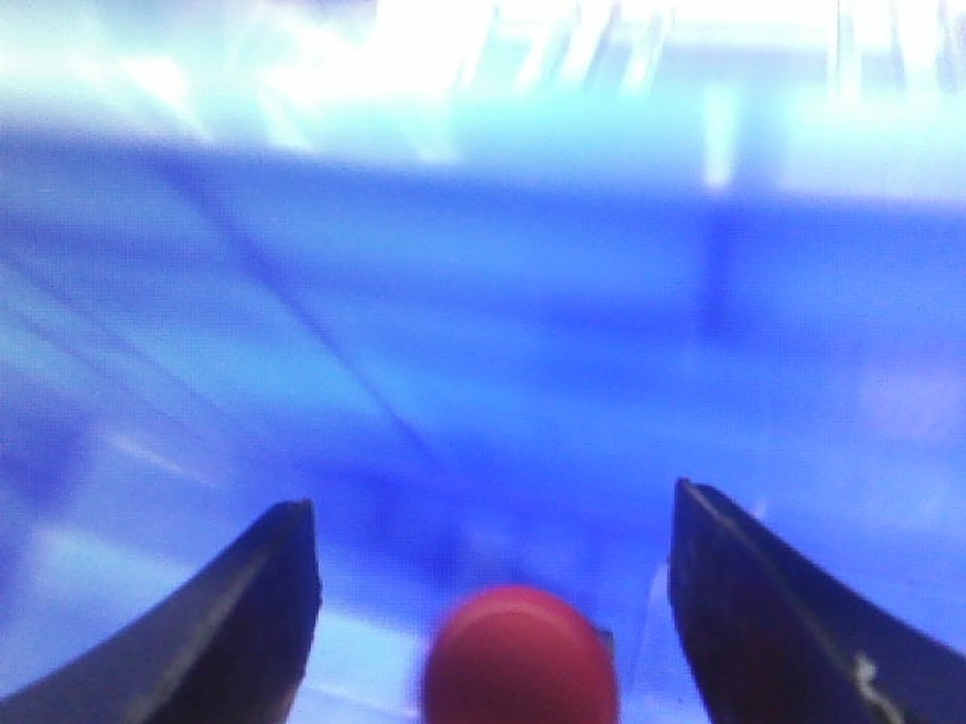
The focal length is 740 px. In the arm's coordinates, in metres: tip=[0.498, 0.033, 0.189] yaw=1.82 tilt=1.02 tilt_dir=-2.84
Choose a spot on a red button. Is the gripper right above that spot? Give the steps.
Red button: pixel (515, 659)
Spot straight below the gripper: (515, 628)
Gap right in the image ≈ -0.001 m
Gap up in the image ≈ -0.006 m
Image right, in the arm's axes = (cos(yaw), sin(yaw)) = (cos(1.82), sin(1.82)) = (-0.247, 0.969)
Image up, in the arm's axes = (-sin(yaw), cos(yaw)) = (-0.969, -0.247)
Move = gap right × image right + gap up × image up = -0.001 × (-0.247, 0.969) + (-0.006) × (-0.969, -0.247) = (0.006, 0.001) m
Target = tip + move = (0.498, 0.033) + (0.006, 0.001) = (0.504, 0.034) m
Length of the move = √(0.006² + 0.001²) = 0.006 m
Lined up (within 0.02 m)? 0.006 < 0.02, so yes
